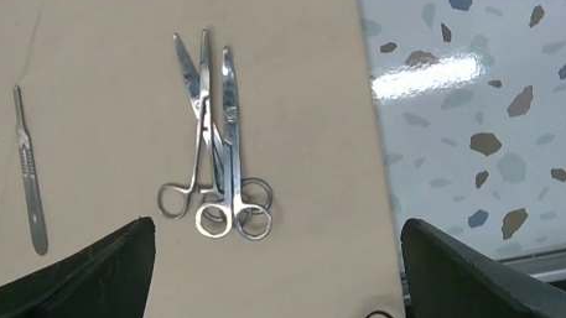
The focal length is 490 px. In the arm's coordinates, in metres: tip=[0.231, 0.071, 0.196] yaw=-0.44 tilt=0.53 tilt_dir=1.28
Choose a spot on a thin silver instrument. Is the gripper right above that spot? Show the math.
Thin silver instrument: pixel (26, 149)
Spot straight below the gripper: (305, 102)
Error right in the image ≈ -0.201 m
Error up in the image ≈ -0.036 m
Image right, in the arm's axes = (cos(yaw), sin(yaw)) = (cos(-0.44), sin(-0.44)) = (0.905, -0.426)
Image up, in the arm's axes = (-sin(yaw), cos(yaw)) = (0.426, 0.905)
Move = error right × image right + error up × image up = -0.201 × (0.905, -0.426) + (-0.036) × (0.426, 0.905) = (-0.197, 0.053) m
New position = tip + move = (0.231, 0.071) + (-0.197, 0.053) = (0.034, 0.124) m
Distance to move = √((-0.197)² + 0.053²) = 0.204 m
Lined up (within 0.02 m)? 0.204 ≥ 0.02, so no
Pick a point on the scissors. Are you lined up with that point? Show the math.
Scissors: pixel (196, 78)
Spot straight below the gripper: (305, 102)
Error right in the image ≈ -0.072 m
Error up in the image ≈ 0.016 m
Image right, in the arm's axes = (cos(yaw), sin(yaw)) = (cos(-0.44), sin(-0.44)) = (0.905, -0.426)
Image up, in the arm's axes = (-sin(yaw), cos(yaw)) = (0.426, 0.905)
Move = error right × image right + error up × image up = -0.072 × (0.905, -0.426) + 0.016 × (0.426, 0.905) = (-0.058, 0.045) m
New position = tip + move = (0.231, 0.071) + (-0.058, 0.045) = (0.173, 0.116) m
Distance to move = √((-0.058)² + 0.045²) = 0.073 m
Lined up (within 0.02 m)? 0.073 ≥ 0.02, so no
